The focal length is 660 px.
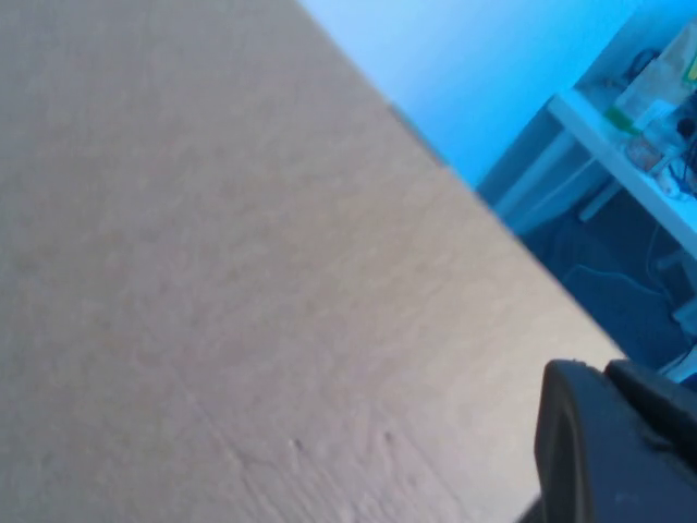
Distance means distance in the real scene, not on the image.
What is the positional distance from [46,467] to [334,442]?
0.325 feet

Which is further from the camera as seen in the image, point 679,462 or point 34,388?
point 34,388

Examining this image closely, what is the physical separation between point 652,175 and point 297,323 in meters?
1.054

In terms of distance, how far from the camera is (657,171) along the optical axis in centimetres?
116.7

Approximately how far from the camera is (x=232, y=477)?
223mm

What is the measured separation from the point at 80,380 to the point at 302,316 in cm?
9.2

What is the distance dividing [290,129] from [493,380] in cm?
16.3

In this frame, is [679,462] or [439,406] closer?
[679,462]

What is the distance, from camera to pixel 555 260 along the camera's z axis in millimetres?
1658

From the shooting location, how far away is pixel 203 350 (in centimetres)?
24.6

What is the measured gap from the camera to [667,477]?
7.9cm

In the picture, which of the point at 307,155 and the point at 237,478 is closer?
the point at 237,478

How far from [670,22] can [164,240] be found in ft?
3.942

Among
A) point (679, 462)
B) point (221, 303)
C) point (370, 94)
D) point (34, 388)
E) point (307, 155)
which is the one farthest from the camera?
point (370, 94)

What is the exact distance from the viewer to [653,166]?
3.839 ft

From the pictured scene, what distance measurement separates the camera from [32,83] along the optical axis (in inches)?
11.16

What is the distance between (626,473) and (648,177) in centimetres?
118.9

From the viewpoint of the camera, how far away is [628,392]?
0.102 metres

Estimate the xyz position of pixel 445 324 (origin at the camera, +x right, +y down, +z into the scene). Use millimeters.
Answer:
(50, 26, 313)

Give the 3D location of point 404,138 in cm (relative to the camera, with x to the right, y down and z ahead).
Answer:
(3.7, -7.7, 38.9)

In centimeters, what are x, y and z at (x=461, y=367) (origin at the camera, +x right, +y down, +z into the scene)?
(5.4, 4.5, 30.1)

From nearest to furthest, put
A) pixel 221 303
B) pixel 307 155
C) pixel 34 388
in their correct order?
pixel 34 388 < pixel 221 303 < pixel 307 155

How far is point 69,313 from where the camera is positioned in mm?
230
